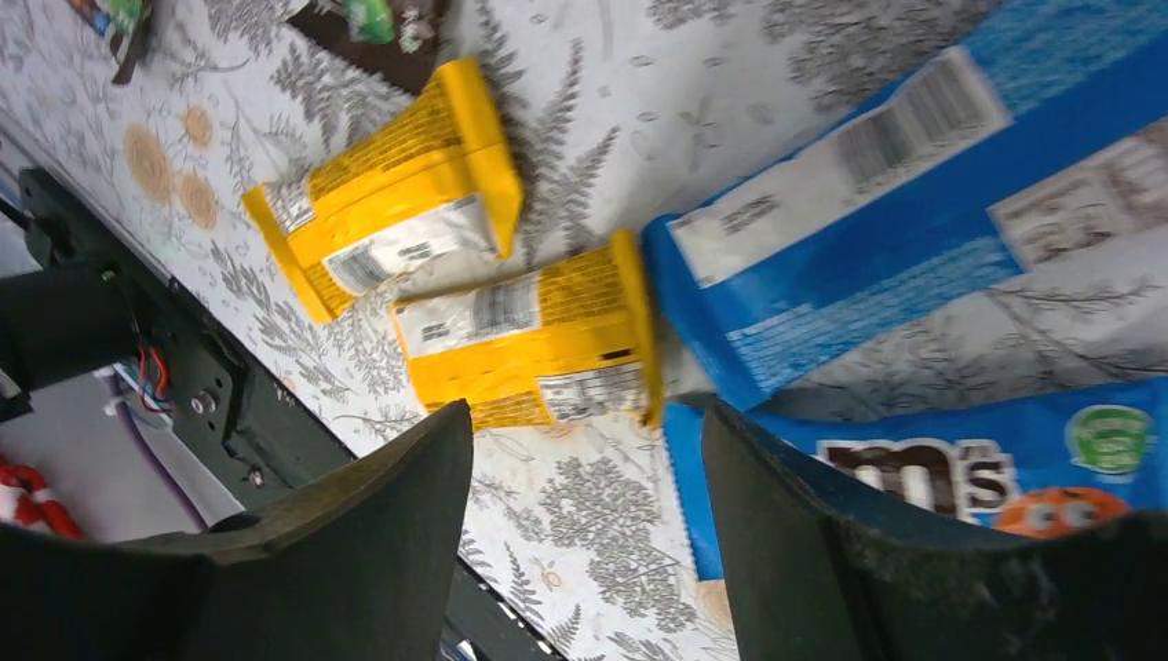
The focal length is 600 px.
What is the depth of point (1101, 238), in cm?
12.0
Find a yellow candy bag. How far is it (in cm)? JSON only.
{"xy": [415, 198], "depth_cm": 19.6}
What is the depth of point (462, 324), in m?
0.216
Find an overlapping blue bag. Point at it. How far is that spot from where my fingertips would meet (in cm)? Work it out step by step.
Where the fingertips would meet: pixel (586, 410), depth ≈ 14.9 cm
Overlapping blue bag: pixel (951, 192), depth ≈ 12.7 cm
Ahead = object depth − fingertip depth = 12.7 − 14.9 = -2.2 cm
Right of the fingertips ≈ 7.9 cm
Down from the fingertips ≈ -5.0 cm
Straight-line distance = √(ahead² + right² + down²) = √((-2.2)² + 7.9² + (-5.0)²) = 9.6 cm
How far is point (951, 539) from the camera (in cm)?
6.2
